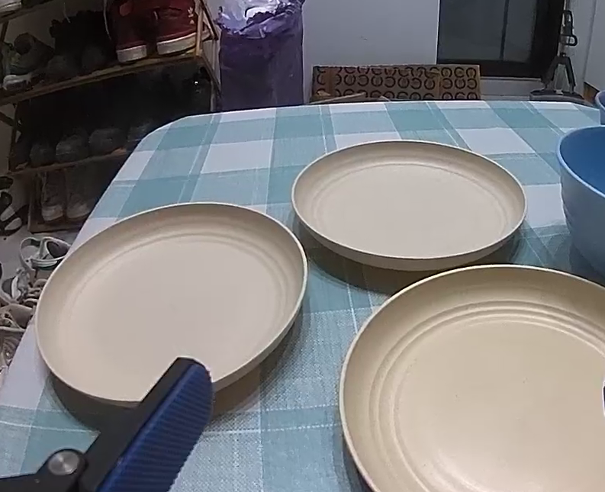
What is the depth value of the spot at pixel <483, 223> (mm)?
367 mm, roughly.

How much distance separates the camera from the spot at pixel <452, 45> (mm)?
Approximately 1863 mm.

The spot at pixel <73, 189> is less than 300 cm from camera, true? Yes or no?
yes

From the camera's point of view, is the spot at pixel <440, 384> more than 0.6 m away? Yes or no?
no

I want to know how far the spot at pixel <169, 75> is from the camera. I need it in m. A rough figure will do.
Roughly 1.22 m.

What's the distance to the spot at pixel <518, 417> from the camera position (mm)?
Roughly 216 mm from the viewpoint.

